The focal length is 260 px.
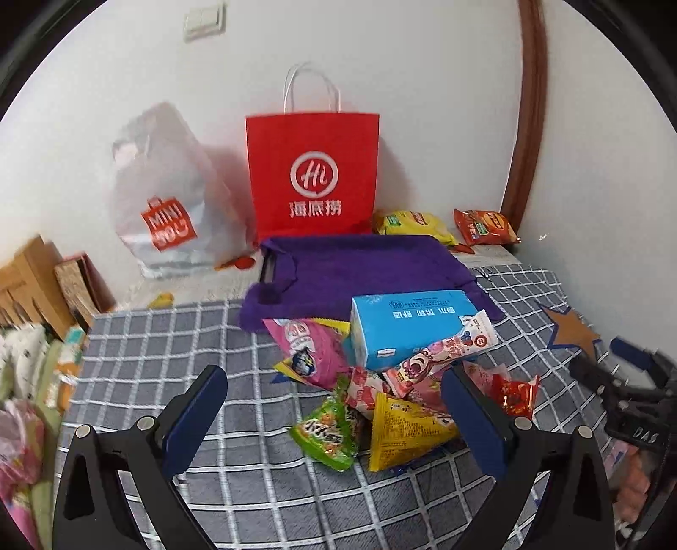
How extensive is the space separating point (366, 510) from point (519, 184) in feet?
2.67

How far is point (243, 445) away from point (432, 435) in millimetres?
173

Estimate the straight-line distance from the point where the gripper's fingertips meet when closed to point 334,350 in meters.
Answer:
0.12

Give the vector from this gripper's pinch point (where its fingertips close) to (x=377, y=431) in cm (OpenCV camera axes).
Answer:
(3.8, 8.3, 6.8)

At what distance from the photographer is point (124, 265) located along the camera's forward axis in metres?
0.56

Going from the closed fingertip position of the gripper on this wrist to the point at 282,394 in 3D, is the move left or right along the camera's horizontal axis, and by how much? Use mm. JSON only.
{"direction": "left", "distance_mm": 54}

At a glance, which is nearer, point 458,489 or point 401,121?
point 458,489

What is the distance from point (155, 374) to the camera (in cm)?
26.4

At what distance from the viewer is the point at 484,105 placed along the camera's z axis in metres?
0.44

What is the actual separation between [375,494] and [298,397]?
0.428ft

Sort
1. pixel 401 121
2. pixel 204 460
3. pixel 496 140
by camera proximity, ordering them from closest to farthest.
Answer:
pixel 204 460
pixel 401 121
pixel 496 140

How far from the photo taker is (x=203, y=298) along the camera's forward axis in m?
0.39

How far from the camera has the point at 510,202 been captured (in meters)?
0.60

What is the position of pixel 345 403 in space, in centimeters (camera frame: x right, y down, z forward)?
(1.0, 9.2, 20.6)

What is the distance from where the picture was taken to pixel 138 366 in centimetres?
26.9

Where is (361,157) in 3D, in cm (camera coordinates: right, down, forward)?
(5.0, -24.2, 41.5)

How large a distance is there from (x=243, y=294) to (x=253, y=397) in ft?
0.63

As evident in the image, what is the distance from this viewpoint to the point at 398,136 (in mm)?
492

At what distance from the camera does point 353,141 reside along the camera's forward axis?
0.40 metres

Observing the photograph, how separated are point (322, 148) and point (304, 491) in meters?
0.47

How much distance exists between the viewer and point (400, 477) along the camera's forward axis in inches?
7.22

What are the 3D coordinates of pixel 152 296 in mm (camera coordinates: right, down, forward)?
(-330, 4, 391)

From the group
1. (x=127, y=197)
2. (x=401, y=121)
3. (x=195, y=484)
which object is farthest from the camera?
(x=401, y=121)

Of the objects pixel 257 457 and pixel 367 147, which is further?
pixel 367 147

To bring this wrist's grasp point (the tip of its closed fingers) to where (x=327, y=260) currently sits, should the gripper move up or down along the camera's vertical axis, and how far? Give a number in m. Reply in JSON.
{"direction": "up", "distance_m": 0.097}

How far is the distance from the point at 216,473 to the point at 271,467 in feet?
0.18
